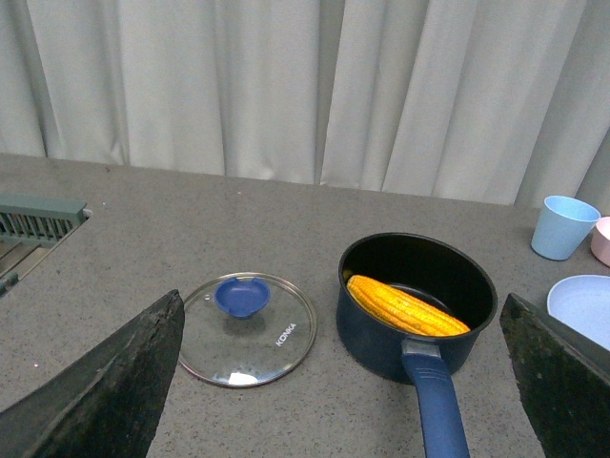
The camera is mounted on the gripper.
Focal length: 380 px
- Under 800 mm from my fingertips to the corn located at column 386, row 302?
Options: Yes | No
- Yes
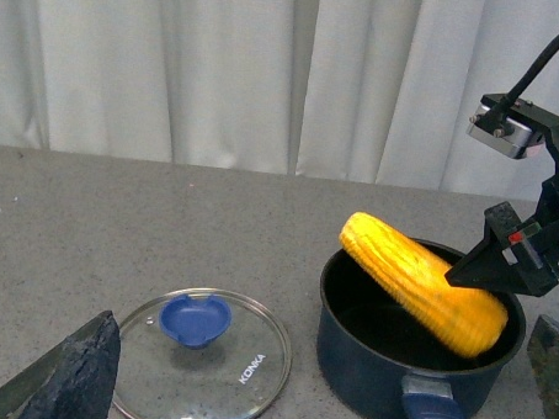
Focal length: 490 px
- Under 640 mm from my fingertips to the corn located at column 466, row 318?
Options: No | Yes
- Yes
